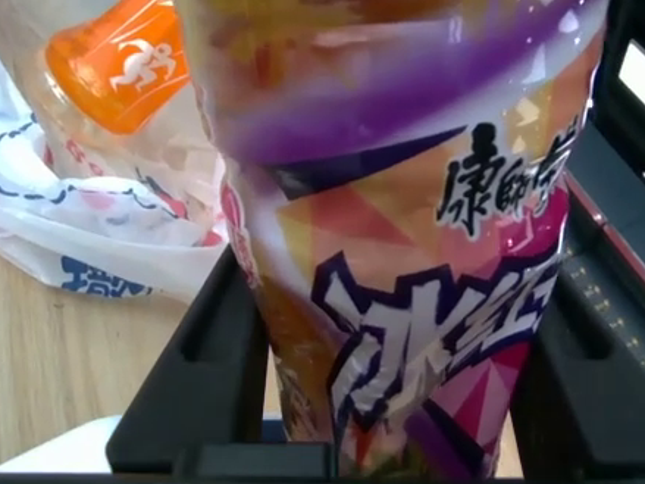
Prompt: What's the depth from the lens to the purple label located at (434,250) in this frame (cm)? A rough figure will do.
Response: around 7 cm

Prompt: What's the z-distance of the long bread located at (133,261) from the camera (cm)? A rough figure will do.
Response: not in this picture

